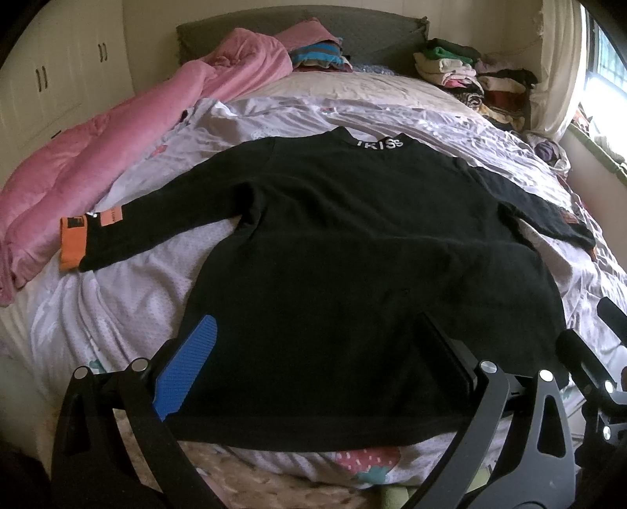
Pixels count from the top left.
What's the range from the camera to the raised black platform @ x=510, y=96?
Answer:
Not in the image
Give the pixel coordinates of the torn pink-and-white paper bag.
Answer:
Can't see any torn pink-and-white paper bag
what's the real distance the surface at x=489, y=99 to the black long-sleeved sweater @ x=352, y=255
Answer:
~1906 millimeters
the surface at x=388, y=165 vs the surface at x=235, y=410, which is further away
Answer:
The surface at x=388, y=165
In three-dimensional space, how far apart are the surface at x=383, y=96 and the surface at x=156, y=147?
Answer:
~861 millimeters
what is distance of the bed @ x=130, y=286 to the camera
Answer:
~204 millimeters
